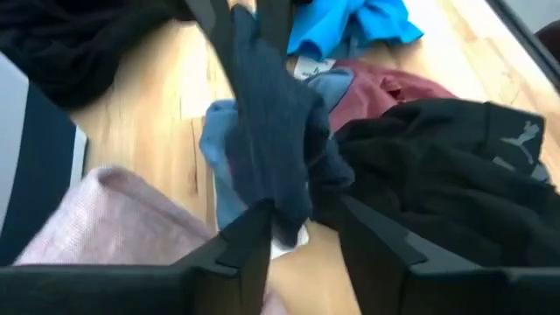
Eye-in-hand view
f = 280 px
* **distance, fingertips to the dark sock at (271, 131) (centimetres):** 3
